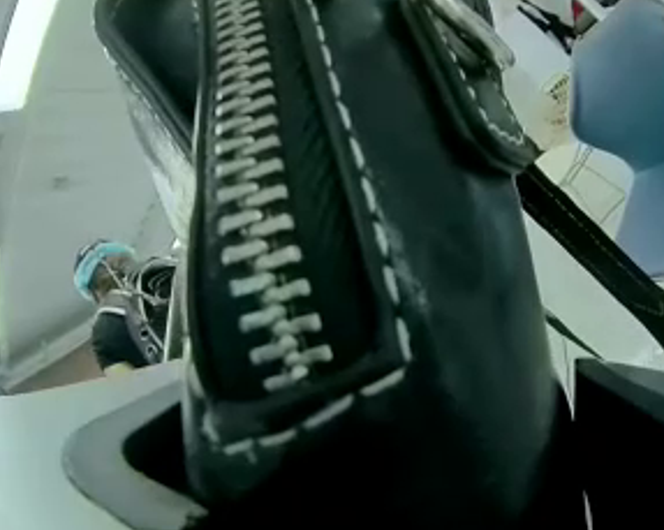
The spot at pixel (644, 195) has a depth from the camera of 67.8 cm.
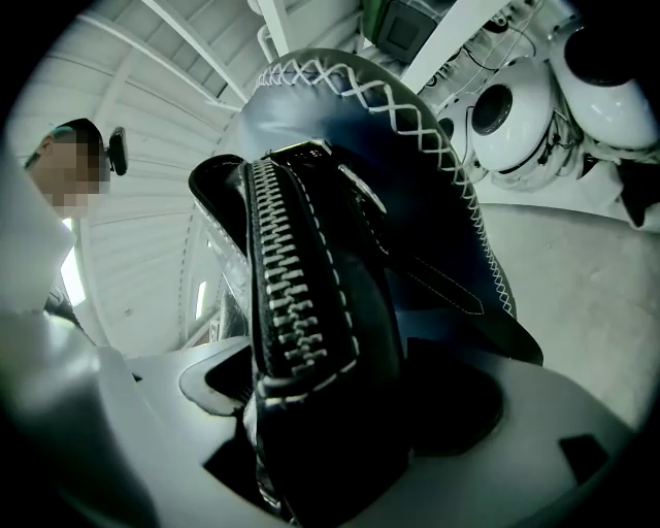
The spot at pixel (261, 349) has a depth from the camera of 7.1 cm.
